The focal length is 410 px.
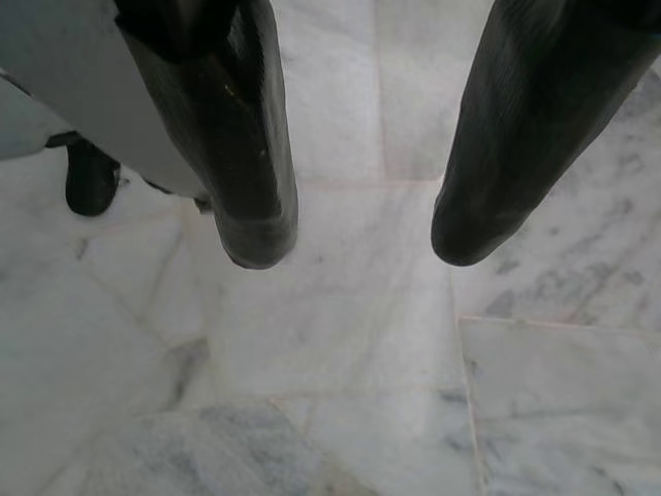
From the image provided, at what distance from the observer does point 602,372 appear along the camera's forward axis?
632 millimetres

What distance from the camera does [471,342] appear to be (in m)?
0.623

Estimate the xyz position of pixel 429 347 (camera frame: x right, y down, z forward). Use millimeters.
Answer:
(146, 146, 619)

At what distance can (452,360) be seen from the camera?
62.1cm

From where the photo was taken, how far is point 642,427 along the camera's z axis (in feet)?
2.076

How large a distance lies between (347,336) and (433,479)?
254 millimetres

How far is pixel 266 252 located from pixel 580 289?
682 millimetres

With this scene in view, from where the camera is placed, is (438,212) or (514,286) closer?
(438,212)

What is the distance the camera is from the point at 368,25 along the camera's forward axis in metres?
0.633

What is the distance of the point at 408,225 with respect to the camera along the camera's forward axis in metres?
0.623

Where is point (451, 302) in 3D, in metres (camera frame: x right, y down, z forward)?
(0.182, 0.078, 0.624)

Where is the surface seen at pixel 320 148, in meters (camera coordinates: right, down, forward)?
(-0.018, -0.156, 0.620)

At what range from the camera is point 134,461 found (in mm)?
593

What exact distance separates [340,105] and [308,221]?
18.4cm

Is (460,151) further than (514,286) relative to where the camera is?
No

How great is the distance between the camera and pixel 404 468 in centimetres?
61.1

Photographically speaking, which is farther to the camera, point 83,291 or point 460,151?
point 83,291

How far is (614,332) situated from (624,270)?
0.326 feet

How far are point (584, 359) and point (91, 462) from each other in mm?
758

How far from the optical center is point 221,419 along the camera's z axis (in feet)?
1.970

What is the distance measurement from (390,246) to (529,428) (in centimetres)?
35.3
